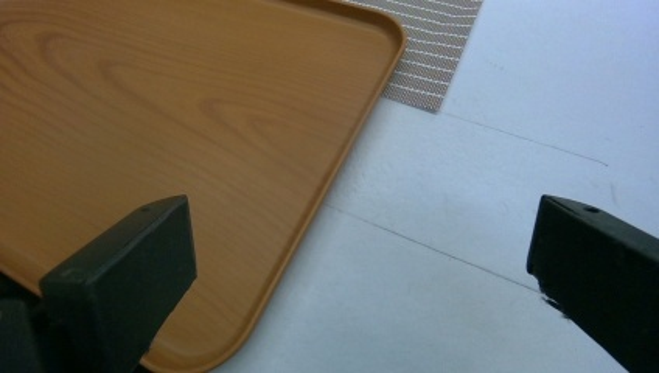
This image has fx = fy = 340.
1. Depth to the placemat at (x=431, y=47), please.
0.251 m
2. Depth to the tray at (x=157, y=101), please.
0.239 m
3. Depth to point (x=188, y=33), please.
0.270 m
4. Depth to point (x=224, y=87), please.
0.241 m
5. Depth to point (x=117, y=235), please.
0.068 m
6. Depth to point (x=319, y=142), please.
0.214 m
